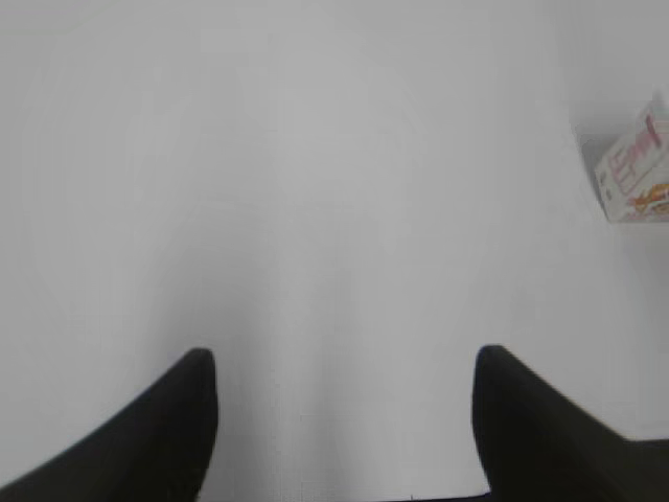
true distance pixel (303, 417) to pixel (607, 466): 26.8 centimeters
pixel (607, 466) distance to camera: 7.3 centimeters
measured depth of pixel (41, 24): 48.5 centimeters
